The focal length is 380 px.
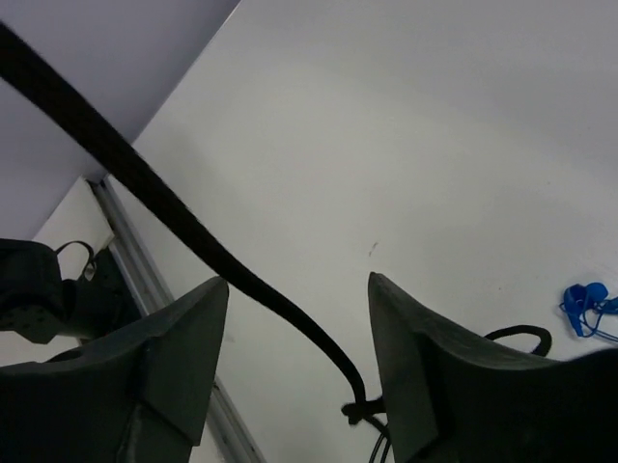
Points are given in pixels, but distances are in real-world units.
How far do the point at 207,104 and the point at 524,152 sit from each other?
397 millimetres

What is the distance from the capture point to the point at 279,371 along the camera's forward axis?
324mm

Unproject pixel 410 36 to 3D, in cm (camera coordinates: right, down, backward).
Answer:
(9.7, -19.4, -37.0)

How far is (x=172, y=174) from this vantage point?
1.647 ft

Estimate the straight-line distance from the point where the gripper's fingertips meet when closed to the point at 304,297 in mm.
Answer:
189

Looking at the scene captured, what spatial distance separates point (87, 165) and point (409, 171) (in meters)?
0.551

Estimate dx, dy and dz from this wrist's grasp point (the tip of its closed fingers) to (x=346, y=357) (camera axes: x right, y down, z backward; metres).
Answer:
(0.032, 0.075, -0.141)

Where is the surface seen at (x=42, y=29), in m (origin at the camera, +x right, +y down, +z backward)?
(-0.358, -0.274, -0.504)

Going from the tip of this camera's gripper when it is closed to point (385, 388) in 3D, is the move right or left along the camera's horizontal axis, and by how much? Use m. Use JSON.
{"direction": "right", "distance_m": 0.030}

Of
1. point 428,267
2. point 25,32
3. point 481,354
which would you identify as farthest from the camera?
point 25,32

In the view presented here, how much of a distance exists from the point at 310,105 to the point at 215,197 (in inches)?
5.85

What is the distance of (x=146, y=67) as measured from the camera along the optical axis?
1.958ft

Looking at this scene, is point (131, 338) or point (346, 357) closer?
point (131, 338)

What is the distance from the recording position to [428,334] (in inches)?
3.43

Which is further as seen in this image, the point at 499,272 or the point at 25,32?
the point at 25,32

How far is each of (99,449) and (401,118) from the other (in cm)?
33.4

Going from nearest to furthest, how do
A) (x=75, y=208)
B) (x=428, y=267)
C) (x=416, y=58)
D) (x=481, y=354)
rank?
(x=481, y=354) → (x=428, y=267) → (x=416, y=58) → (x=75, y=208)

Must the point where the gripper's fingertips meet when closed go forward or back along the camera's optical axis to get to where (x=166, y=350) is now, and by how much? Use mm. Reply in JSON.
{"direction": "back", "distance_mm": 60}

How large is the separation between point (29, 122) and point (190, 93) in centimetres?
24.3

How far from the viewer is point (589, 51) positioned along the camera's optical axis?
276mm

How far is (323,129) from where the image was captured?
38.9 cm

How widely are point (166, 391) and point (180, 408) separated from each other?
1.2 cm

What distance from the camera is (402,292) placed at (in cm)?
12.1

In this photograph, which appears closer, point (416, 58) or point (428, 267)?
point (428, 267)

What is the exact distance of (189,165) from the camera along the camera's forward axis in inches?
19.25

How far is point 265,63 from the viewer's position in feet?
1.568

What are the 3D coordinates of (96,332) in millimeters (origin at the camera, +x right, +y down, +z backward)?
(-246, 112, -432)
